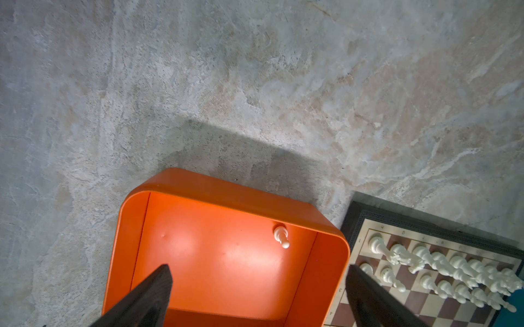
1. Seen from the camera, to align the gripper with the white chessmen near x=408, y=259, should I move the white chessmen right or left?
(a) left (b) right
a
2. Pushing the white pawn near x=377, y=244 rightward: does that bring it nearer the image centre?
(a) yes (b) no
b
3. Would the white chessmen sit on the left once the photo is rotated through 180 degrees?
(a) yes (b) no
a
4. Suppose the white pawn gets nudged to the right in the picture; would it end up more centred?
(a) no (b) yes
a
